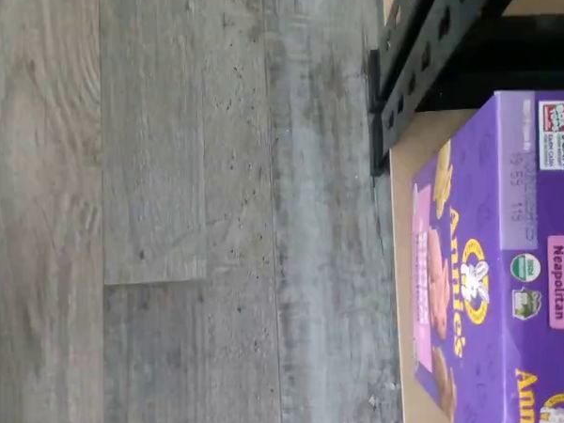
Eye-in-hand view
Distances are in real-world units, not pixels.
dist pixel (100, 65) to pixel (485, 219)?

388 mm

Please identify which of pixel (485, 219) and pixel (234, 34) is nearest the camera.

pixel (485, 219)

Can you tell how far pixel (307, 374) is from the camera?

457 mm

